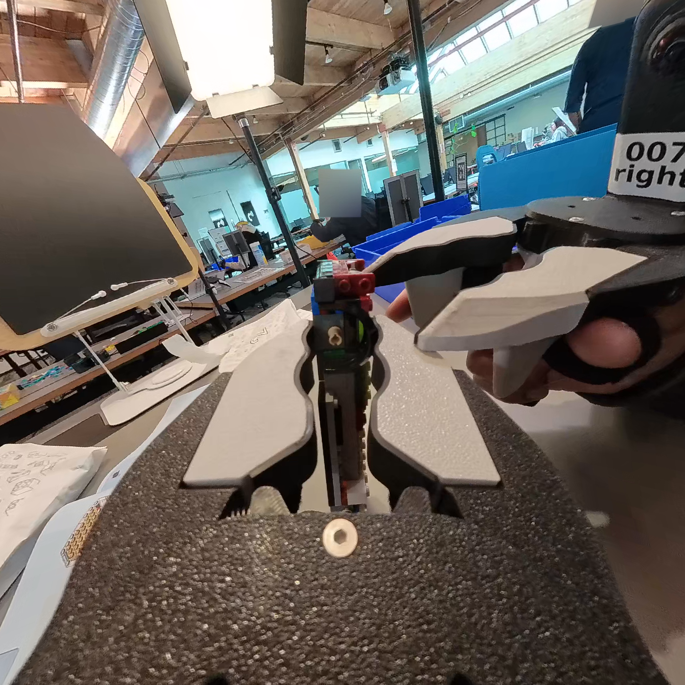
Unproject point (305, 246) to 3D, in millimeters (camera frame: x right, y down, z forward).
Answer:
(-307, -788, 2363)

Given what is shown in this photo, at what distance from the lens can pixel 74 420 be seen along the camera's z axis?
0.516 metres

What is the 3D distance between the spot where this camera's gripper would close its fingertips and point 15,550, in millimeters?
343

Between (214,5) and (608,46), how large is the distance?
2173 mm

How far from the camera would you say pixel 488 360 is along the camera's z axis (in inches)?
6.41

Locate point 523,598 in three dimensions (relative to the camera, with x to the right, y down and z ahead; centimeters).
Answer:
(2.7, 3.8, 4.3)

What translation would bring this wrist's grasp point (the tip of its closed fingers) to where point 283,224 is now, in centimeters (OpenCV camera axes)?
(-17.2, -33.6, 70.1)

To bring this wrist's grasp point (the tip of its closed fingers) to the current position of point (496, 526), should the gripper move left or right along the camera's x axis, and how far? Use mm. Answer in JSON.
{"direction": "right", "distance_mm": 30}

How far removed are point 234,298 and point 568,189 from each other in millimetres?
1755

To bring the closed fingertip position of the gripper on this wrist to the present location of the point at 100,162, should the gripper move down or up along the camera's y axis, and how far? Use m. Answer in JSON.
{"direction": "up", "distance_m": 0.333}

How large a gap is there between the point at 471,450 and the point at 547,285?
0.224 ft

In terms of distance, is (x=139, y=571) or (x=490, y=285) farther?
(x=490, y=285)

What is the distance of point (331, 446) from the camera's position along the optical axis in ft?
0.428

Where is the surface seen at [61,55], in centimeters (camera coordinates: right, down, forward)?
(-307.7, -313.9, 314.4)

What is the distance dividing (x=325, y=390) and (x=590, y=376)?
0.370ft

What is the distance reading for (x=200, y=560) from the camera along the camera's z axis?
1.84 inches

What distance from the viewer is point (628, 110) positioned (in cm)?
13.3

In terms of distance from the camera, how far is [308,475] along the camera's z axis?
0.077 meters

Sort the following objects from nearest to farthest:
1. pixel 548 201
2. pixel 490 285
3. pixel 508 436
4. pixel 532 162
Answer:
pixel 508 436 < pixel 490 285 < pixel 548 201 < pixel 532 162

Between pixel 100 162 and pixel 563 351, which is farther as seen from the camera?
pixel 100 162

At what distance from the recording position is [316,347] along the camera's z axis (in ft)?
0.385

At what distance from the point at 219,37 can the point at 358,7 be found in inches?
223.04

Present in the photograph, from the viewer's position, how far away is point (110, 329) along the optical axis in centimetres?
267.5

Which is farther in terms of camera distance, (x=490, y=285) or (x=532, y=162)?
(x=532, y=162)

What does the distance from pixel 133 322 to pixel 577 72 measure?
407.4 centimetres

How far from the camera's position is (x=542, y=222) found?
5.79 inches

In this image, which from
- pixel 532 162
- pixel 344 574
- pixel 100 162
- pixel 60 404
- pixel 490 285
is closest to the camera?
pixel 344 574
